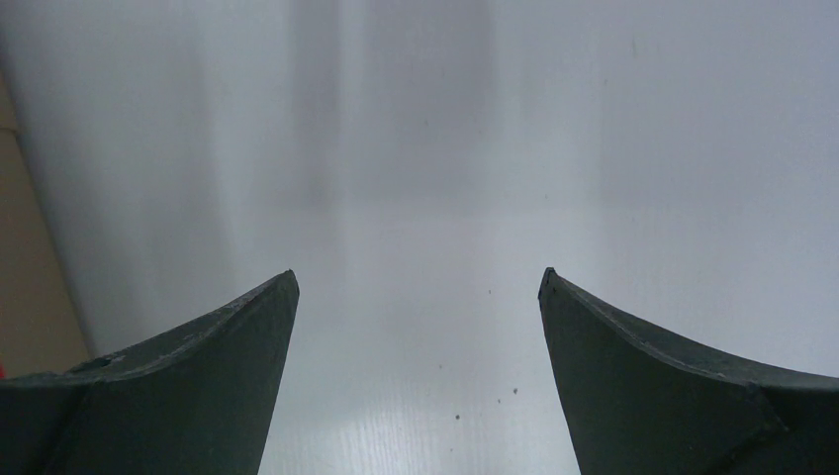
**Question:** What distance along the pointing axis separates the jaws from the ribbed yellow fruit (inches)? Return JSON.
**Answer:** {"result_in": null}

**Question:** How much reach is still needed along the approach axis to get level with the bin (inches)? Return JSON.
**Answer:** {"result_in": 0.6}

